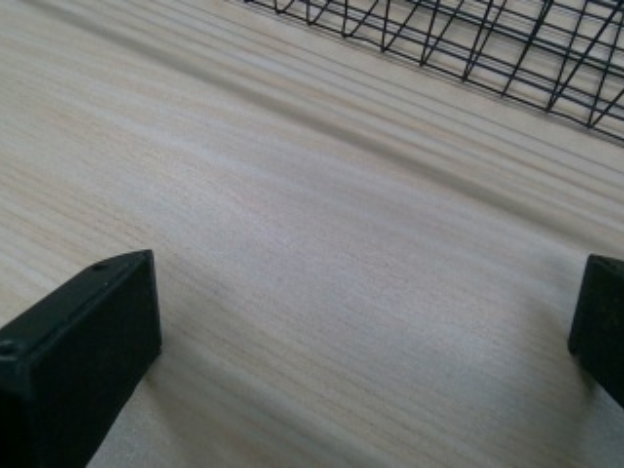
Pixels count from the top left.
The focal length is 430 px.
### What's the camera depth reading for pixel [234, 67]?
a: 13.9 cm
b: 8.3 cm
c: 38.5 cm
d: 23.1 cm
a: 13.9 cm

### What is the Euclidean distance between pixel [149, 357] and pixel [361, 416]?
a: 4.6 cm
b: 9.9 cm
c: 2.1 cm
a: 4.6 cm

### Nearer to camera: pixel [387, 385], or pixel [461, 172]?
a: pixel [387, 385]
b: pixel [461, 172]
a: pixel [387, 385]

